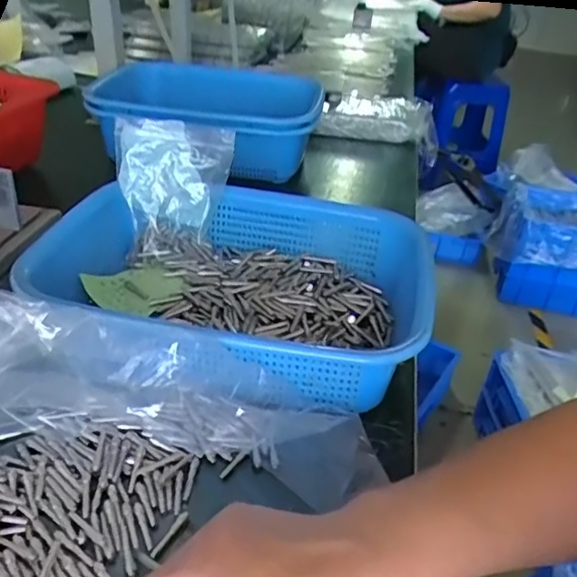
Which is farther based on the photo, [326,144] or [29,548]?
[326,144]

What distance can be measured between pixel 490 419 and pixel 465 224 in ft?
4.226

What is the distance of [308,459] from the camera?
1.142 ft

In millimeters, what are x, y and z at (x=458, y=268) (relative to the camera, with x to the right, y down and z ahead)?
(665, -80, 2210)

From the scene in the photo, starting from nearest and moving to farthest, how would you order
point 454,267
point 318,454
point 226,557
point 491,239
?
point 226,557 < point 318,454 < point 491,239 < point 454,267

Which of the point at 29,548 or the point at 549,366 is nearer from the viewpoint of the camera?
the point at 29,548

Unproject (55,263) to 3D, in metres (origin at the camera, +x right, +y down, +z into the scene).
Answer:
(-0.178, -0.019, 0.433)

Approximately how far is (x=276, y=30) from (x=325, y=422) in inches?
56.35

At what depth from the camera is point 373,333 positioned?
0.442 meters

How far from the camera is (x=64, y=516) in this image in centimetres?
30.9

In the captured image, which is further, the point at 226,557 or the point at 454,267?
the point at 454,267

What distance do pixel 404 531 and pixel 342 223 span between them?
298 millimetres

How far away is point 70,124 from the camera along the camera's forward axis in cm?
84.3

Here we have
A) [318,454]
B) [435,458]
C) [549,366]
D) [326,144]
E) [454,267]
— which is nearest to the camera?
[318,454]

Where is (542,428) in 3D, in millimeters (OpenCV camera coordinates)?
(153, 84, 339)

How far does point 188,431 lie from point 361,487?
0.373ft

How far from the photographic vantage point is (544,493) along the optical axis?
0.978 feet

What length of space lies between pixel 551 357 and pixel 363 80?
0.751 meters

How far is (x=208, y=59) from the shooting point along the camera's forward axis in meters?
1.348

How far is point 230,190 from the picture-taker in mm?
514

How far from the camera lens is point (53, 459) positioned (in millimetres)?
334

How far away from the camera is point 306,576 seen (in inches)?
8.92

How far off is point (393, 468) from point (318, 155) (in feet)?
2.055
